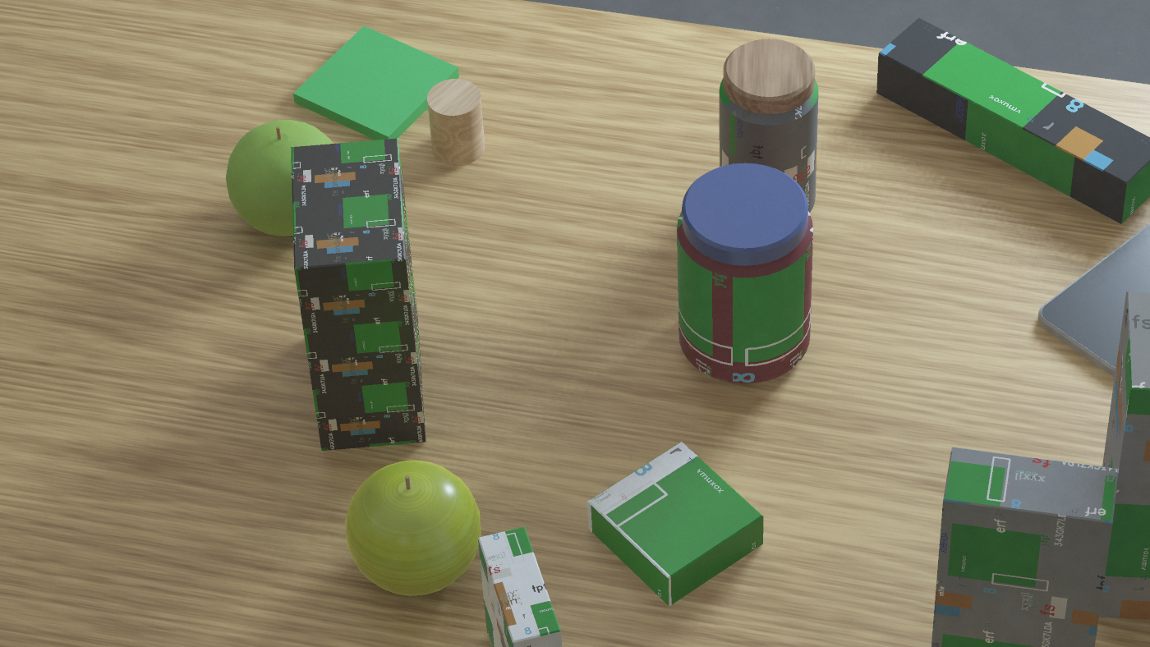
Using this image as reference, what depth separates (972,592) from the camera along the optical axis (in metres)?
1.68

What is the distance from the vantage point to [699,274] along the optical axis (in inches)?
73.03

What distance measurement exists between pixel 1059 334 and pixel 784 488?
0.21 metres

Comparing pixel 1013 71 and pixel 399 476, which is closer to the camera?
pixel 399 476

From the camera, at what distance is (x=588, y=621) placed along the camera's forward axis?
1.80 metres

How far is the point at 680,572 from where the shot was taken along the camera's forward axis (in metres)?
1.79

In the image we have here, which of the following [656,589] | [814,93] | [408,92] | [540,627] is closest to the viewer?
[540,627]

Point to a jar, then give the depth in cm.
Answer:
[744, 273], 184.0 cm

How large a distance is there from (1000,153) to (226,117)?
52.2 centimetres

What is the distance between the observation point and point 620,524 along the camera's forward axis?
1.81 metres

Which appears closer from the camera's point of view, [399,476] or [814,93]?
[399,476]

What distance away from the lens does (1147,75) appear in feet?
11.17

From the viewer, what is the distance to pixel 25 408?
75.85 inches

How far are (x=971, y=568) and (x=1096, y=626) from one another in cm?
7.8

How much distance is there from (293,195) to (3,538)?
10.81 inches

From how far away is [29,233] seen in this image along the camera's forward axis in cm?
203.0

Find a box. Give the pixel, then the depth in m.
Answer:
(1017, 119), 2.014 m

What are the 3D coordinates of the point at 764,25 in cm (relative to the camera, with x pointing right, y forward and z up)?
(21.3, 348.3, 33.6)

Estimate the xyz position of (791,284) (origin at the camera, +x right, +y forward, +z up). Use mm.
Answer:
(130, 1859, 23)
